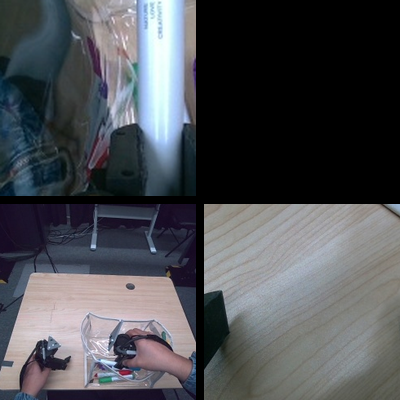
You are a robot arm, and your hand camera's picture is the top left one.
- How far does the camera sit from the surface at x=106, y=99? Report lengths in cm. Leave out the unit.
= 24.2
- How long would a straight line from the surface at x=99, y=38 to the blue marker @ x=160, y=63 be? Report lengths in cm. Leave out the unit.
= 14.3
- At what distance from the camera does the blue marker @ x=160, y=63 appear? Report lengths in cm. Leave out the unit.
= 10.6
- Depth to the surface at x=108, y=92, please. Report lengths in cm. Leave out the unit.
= 24.1
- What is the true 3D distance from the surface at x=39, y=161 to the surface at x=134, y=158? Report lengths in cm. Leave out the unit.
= 20.6
